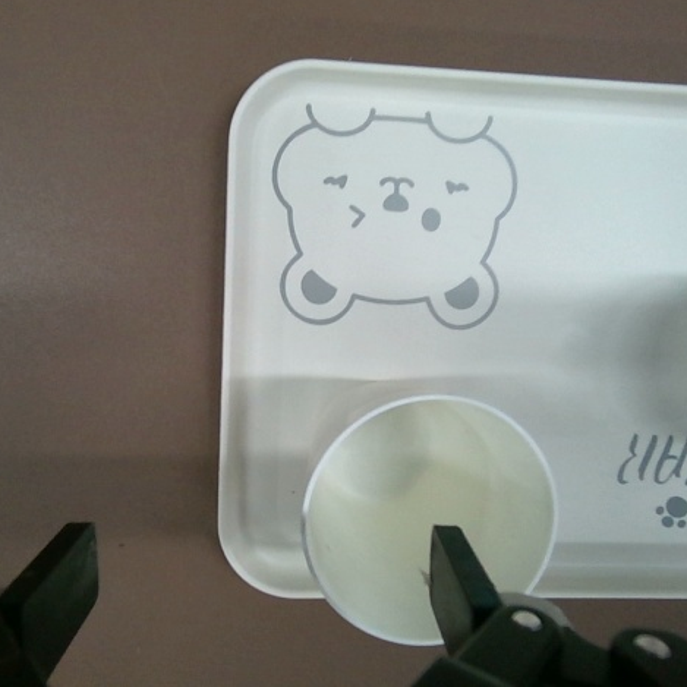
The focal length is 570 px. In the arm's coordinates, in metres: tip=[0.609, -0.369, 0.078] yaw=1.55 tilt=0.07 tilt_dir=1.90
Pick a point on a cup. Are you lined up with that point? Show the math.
Cup: pixel (422, 460)
Going straight down, the gripper lands at: (263, 473)
Error right in the picture ≈ 0.069 m
Error up in the picture ≈ 0.003 m
Picture right, in the arm's axes = (cos(yaw), sin(yaw)) = (cos(1.55), sin(1.55)) = (0.021, 1.000)
Picture up, in the arm's axes = (-sin(yaw), cos(yaw)) = (-1.000, 0.021)
Move = error right × picture right + error up × picture up = 0.069 × (0.021, 1.000) + 0.003 × (-1.000, 0.021) = (-0.002, 0.069) m
Target = tip + move = (0.609, -0.369) + (-0.002, 0.069) = (0.607, -0.300) m
Distance to move = √((-0.002)² + 0.069²) = 0.069 m
Lined up (within 0.02 m)? 0.069 ≥ 0.02, so no
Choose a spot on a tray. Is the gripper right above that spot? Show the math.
Tray: pixel (533, 246)
Going straight down, the gripper lands at: (263, 473)
Error right in the picture ≈ 0.118 m
Error up in the picture ≈ 0.096 m
Picture right, in the arm's axes = (cos(yaw), sin(yaw)) = (cos(1.55), sin(1.55)) = (0.021, 1.000)
Picture up, in the arm's axes = (-sin(yaw), cos(yaw)) = (-1.000, 0.021)
Move = error right × picture right + error up × picture up = 0.118 × (0.021, 1.000) + 0.096 × (-1.000, 0.021) = (-0.094, 0.120) m
Target = tip + move = (0.609, -0.369) + (-0.094, 0.120) = (0.515, -0.249) m
Distance to move = √((-0.094)² + 0.120²) = 0.152 m
Lined up (within 0.02 m)? 0.152 ≥ 0.02, so no
